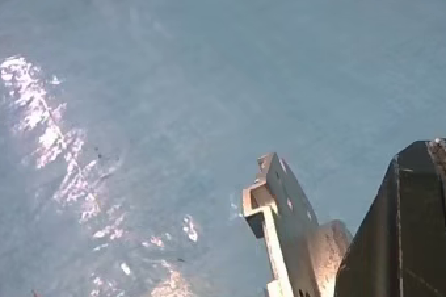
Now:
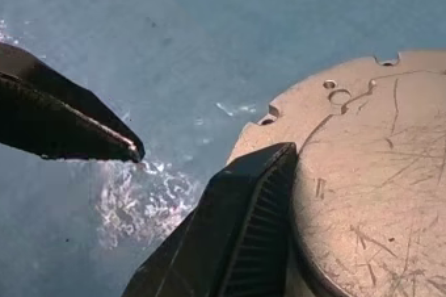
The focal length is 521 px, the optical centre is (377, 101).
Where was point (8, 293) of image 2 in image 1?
out of view
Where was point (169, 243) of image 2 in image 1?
on the gripper
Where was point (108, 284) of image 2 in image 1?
out of view
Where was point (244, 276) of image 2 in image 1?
on the gripper
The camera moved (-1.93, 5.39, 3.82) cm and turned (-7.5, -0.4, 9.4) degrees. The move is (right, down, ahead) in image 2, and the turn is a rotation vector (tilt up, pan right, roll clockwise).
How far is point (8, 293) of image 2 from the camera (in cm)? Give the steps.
In image 1: out of view, so can't triangulate
Estimated depth: about 16.0 cm
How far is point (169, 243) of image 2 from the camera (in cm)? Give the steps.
In image 1: it moves with the camera, so can't triangulate
Estimated depth: about 7.0 cm
